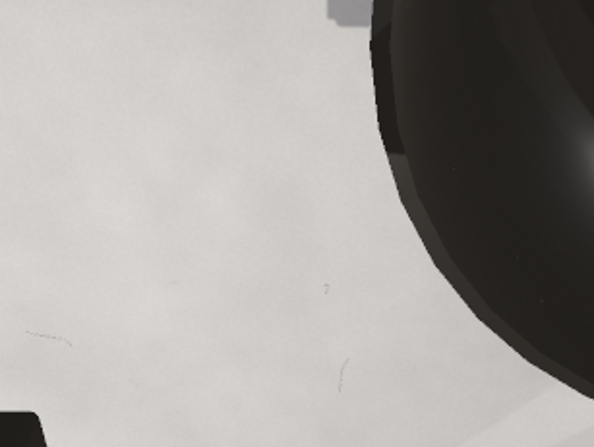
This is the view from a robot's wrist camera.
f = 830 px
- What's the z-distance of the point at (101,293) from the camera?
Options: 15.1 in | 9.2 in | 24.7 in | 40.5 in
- 9.2 in
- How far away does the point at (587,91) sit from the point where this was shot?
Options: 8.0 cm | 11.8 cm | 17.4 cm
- 17.4 cm
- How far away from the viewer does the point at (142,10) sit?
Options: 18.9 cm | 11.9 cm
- 18.9 cm
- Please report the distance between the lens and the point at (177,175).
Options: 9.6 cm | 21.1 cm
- 21.1 cm
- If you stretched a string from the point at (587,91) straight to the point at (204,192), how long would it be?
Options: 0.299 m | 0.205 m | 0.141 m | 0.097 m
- 0.097 m
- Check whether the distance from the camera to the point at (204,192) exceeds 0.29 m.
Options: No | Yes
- No
